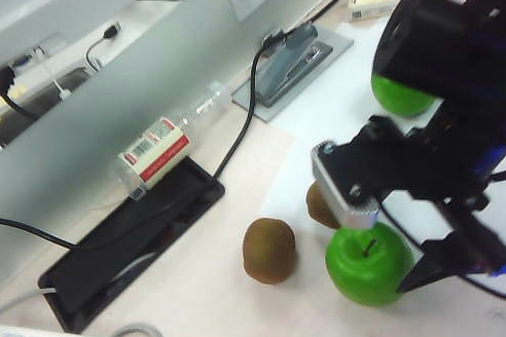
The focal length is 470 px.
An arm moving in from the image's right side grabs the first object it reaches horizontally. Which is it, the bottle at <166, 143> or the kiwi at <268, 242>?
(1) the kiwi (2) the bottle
(1) the kiwi

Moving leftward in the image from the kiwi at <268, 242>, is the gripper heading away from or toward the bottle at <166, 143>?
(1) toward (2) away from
(1) toward

